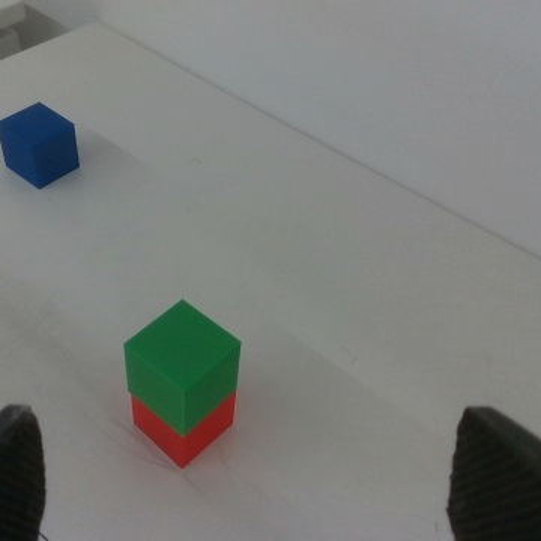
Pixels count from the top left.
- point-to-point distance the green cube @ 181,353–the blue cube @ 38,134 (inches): 12.0
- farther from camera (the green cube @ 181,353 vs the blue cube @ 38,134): blue cube
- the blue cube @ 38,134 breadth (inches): 3.0
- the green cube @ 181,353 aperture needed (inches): 2.8
